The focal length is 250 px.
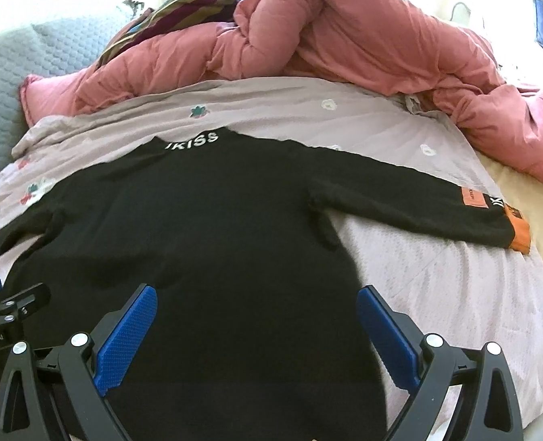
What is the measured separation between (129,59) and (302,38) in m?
0.480

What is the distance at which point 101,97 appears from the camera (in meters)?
0.505

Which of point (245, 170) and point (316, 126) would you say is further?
point (316, 126)

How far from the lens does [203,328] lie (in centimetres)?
16.5

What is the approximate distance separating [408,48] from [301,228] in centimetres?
46.6

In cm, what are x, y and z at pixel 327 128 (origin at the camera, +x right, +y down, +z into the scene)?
(10.5, -16.9, 42.5)

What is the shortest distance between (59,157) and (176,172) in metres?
0.394

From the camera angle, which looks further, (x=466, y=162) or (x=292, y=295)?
(x=466, y=162)

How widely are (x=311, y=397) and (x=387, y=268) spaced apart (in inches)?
5.21

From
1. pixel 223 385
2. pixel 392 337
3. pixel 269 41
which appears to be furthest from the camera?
pixel 269 41

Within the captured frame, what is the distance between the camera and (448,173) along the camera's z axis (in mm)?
319

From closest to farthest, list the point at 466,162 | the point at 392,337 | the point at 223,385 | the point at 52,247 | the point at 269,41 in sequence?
the point at 392,337, the point at 223,385, the point at 52,247, the point at 466,162, the point at 269,41

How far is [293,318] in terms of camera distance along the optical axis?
0.561ft

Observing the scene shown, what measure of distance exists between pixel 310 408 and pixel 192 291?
0.127m

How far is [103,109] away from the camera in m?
0.530

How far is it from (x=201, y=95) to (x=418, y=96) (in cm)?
54.0

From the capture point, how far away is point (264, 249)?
0.224 meters

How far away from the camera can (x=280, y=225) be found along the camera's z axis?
0.820 feet

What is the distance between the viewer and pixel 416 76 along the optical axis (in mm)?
431

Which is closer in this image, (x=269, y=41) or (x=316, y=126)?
(x=316, y=126)

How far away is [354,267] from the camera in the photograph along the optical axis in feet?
0.684

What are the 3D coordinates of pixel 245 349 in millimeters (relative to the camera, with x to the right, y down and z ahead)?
(-17, 89, 154)

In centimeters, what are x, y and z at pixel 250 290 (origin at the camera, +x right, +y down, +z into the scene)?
(-1.6, 5.5, 19.0)
